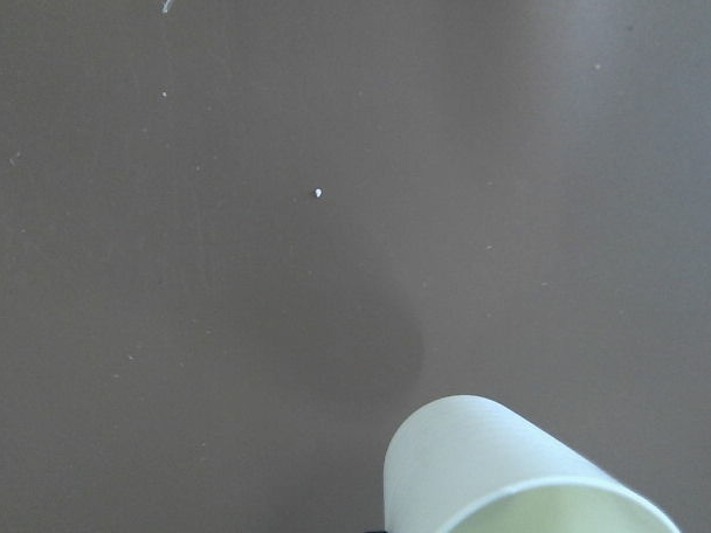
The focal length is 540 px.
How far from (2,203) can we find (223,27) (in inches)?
4.75

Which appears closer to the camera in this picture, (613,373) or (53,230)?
(53,230)

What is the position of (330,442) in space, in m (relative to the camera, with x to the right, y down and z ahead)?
(-0.012, 0.081, 0.251)

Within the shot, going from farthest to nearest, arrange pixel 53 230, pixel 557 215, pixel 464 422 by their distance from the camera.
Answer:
pixel 557 215 > pixel 53 230 > pixel 464 422

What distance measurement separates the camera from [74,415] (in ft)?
0.78

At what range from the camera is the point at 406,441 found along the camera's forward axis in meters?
0.20

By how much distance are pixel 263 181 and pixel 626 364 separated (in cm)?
19.2

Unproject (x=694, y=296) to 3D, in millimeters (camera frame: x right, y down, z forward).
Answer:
(164, 14, 264)

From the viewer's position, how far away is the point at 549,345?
0.847 ft

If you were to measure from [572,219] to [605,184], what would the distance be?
2.3 cm

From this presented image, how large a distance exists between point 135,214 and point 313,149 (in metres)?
0.08

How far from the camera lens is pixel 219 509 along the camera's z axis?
24.8 centimetres

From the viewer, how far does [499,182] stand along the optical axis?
0.823 feet

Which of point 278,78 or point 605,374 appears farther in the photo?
point 605,374

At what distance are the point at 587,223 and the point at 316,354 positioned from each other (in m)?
0.14

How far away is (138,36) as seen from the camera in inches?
9.13

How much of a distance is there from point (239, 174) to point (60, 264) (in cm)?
8.6

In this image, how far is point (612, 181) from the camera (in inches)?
10.08

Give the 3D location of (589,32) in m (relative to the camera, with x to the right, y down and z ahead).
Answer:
(0.107, -0.107, 0.250)

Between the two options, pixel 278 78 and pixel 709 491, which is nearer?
pixel 278 78

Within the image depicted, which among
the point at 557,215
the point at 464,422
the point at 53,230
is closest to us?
the point at 464,422

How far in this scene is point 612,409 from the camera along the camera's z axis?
26.3 centimetres

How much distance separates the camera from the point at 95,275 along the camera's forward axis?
236 mm
